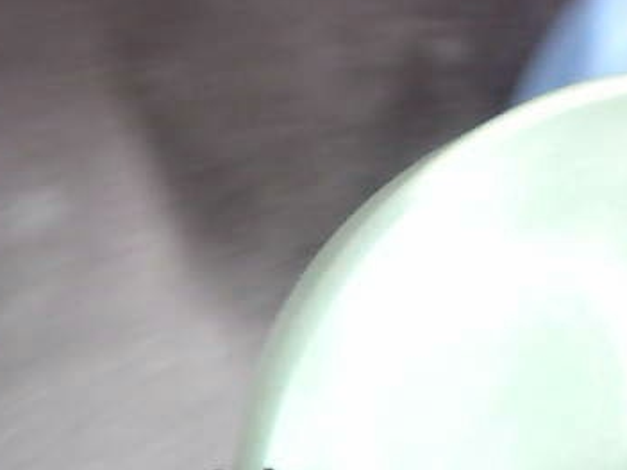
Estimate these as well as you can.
Q1. Which lies at the greater depth: the surface at column 417, row 354 or the surface at column 127, row 260?
A1. the surface at column 127, row 260

Q2. between the green bowl @ column 536, row 408 and the surface at column 395, row 43 which is further from camera
A2. The surface at column 395, row 43, by depth.

Q3. Guess how far the surface at column 409, row 395 is from the lens. No need to be exact.
A3. 6 inches from the camera.

